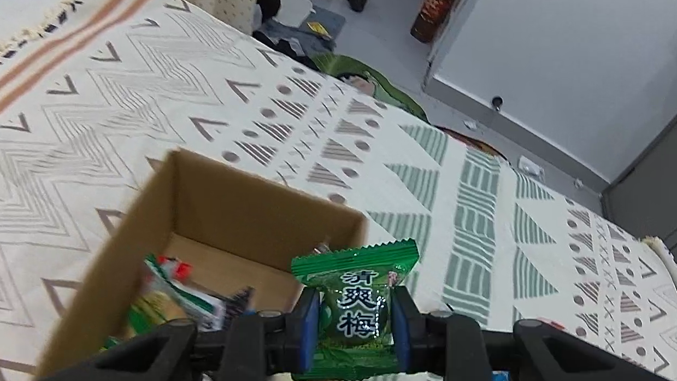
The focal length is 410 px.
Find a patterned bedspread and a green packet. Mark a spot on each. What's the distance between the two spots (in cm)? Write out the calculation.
Patterned bedspread: pixel (37, 153), depth ~ 31.9 cm
Green packet: pixel (356, 281), depth ~ 14.6 cm
Difference in the image plane ~ 33.3 cm
Depth difference = 31.9 - 14.6 = 17.3 cm
Total distance = sqrt(difference in the image plane**2 + depth difference**2) = sqrt(33.3**2 + 17.3**2) = 37.5 cm
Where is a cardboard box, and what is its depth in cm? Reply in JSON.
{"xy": [241, 227], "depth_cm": 30.8}
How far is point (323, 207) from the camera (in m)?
0.28
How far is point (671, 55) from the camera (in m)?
1.07
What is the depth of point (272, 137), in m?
0.46
